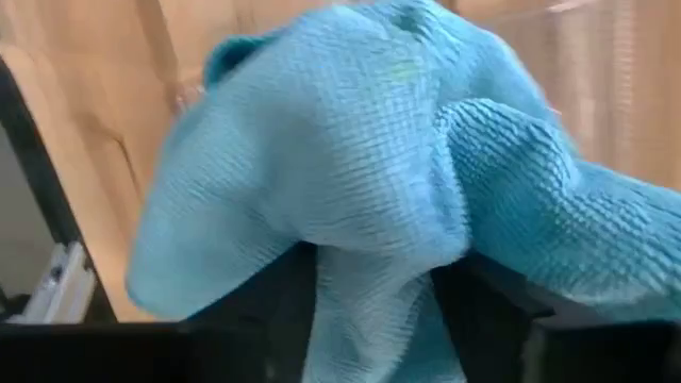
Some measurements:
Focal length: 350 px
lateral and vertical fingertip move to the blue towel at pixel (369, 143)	left by 0.01m / up by 0.04m
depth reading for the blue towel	0.08m
